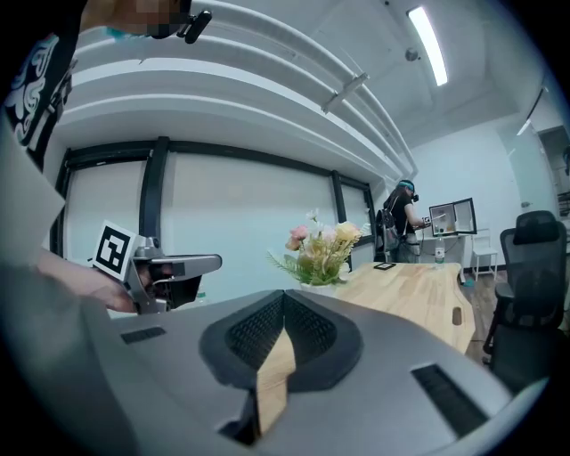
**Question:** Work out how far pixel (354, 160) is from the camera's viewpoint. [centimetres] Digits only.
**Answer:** 132.1

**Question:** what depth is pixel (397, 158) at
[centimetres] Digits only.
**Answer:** 155.7

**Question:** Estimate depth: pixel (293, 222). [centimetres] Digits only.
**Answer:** 122.1

